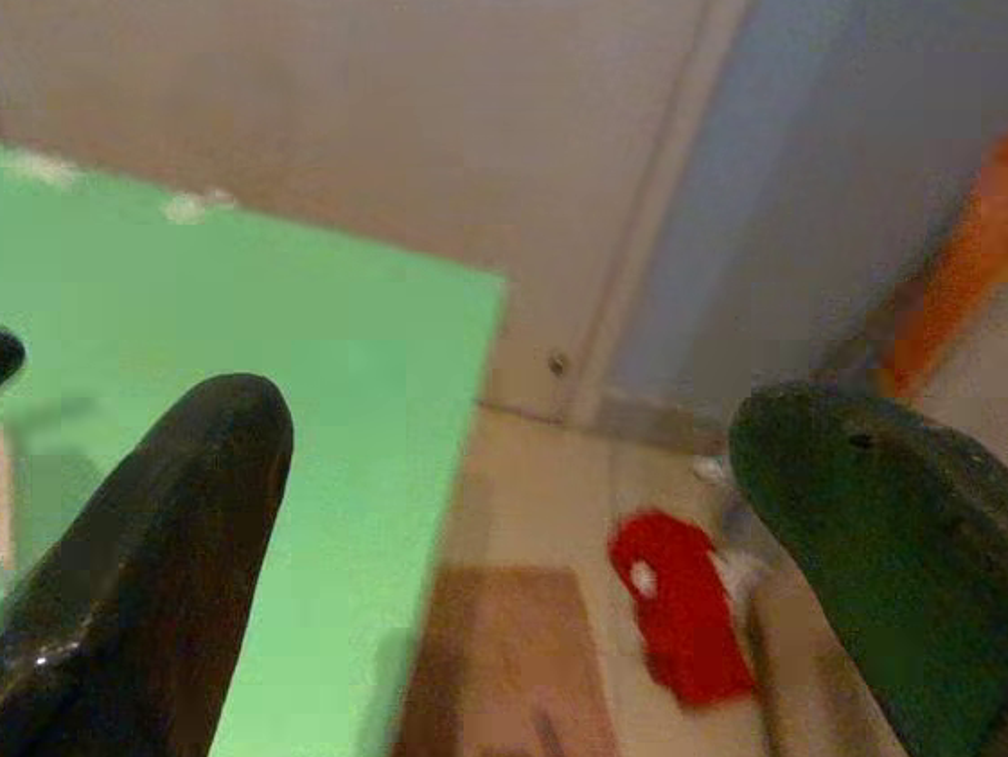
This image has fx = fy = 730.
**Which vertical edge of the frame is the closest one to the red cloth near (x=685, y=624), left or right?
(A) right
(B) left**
(A) right

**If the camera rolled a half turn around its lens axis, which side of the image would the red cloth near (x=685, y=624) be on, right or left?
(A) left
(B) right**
(A) left

